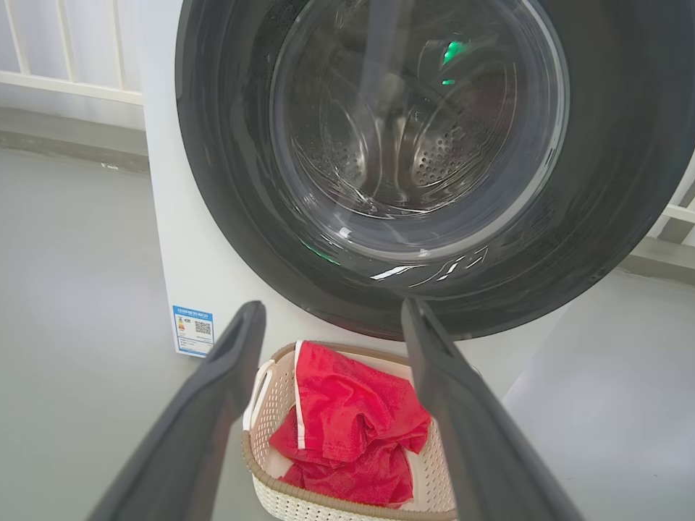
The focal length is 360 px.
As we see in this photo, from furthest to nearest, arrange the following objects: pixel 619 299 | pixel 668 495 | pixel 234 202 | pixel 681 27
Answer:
pixel 619 299 → pixel 668 495 → pixel 234 202 → pixel 681 27

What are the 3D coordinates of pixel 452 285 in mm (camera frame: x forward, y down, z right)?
(488, 35, 144)

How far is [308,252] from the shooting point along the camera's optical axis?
505 mm

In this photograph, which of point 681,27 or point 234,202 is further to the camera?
point 234,202

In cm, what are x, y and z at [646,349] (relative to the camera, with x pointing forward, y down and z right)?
(104.8, 26.7, 90.1)

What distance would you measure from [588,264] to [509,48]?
0.258m

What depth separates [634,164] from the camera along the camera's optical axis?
0.370 metres

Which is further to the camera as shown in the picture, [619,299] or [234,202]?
[619,299]

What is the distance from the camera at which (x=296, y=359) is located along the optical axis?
21.19 inches

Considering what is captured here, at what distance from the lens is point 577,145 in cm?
39.9

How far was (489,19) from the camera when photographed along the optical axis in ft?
1.218

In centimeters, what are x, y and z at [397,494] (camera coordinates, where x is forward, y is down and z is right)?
(48.3, 33.5, 7.2)

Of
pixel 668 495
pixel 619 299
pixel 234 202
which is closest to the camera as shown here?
pixel 234 202

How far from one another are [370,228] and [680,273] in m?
1.559

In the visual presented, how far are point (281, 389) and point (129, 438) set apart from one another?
23.0 cm

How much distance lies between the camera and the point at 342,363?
0.547 m

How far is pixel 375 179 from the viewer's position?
1.574 ft

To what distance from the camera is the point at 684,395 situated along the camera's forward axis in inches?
35.75

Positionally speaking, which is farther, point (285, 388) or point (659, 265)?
point (659, 265)

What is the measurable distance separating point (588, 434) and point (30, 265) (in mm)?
1218

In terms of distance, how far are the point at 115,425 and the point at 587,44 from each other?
747 millimetres

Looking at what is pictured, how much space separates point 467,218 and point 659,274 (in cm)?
144.6

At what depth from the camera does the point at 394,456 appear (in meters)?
0.527
